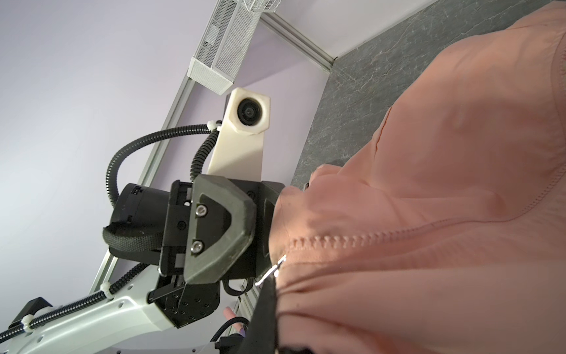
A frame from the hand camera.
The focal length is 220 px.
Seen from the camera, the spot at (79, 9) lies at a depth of 49.9 centimetres.
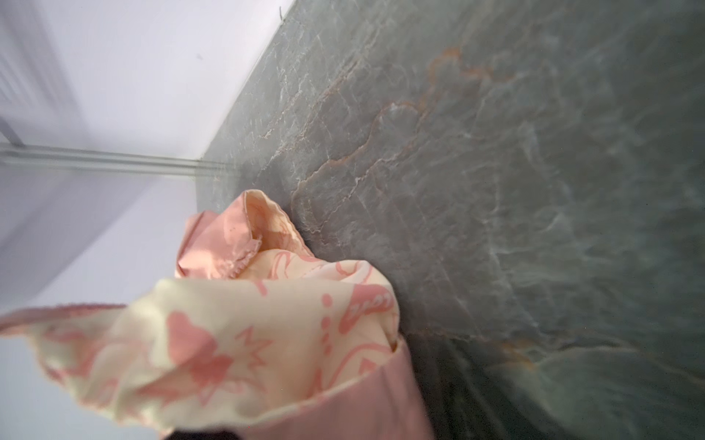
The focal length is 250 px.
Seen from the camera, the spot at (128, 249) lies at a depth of 54.1 centimetres.
